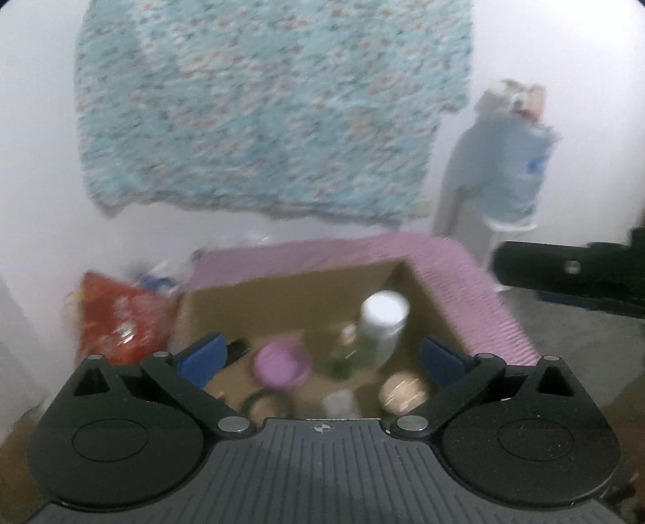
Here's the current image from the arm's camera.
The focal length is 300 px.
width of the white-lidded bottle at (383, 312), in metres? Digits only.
0.051
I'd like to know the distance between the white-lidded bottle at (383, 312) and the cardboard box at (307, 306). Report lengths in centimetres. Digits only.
12.3
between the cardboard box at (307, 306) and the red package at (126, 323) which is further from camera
red package
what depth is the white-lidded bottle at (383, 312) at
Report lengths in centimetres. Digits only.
33.5
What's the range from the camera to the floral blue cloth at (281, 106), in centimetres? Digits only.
81.2
